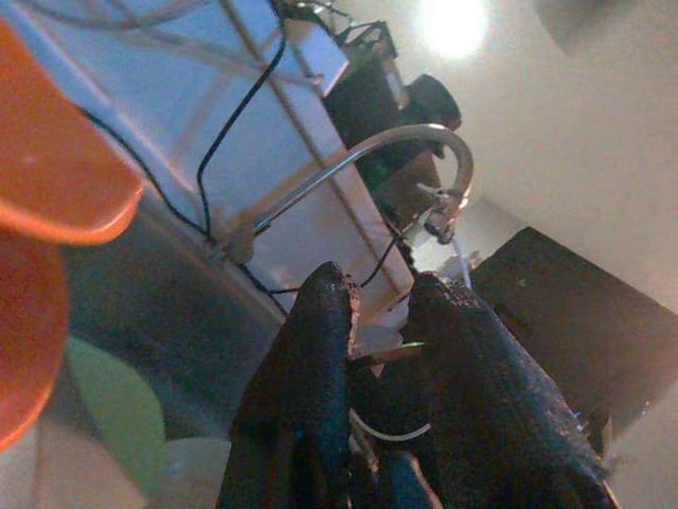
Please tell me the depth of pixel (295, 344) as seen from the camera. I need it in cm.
7.4 centimeters, roughly.
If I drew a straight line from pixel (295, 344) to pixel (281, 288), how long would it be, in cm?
66.2 centimeters or so.
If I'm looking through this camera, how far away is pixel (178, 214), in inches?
Roughly 21.7 inches.
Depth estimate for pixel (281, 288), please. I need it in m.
I'd estimate 0.726 meters.
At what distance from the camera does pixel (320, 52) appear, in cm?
It's about 50.4 centimeters away.
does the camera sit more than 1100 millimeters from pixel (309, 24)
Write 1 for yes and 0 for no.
0
